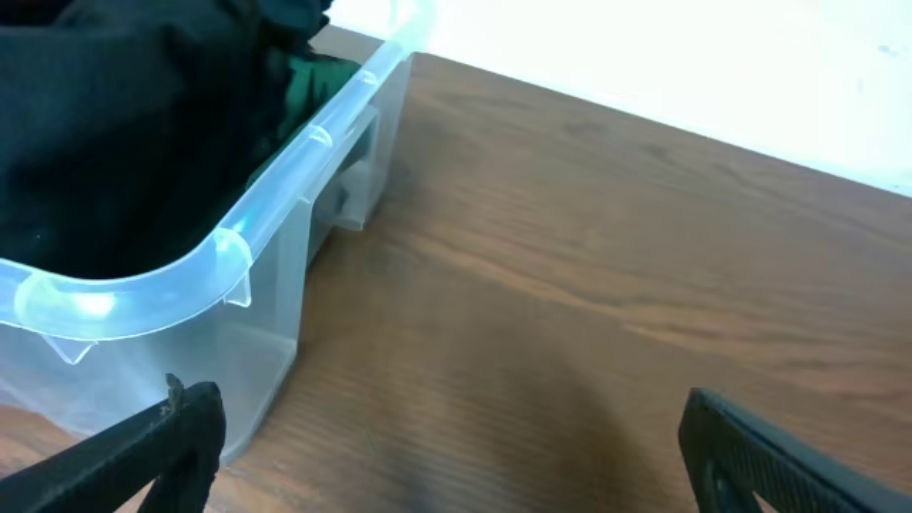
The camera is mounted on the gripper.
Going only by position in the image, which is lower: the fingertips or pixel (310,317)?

The fingertips are lower in the image.

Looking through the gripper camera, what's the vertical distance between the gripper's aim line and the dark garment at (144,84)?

Around 0.060 m up, I think.

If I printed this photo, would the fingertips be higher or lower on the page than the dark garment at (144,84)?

The fingertips are lower in the photo.

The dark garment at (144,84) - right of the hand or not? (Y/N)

N

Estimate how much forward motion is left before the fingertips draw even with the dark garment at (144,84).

0.078 m forward.

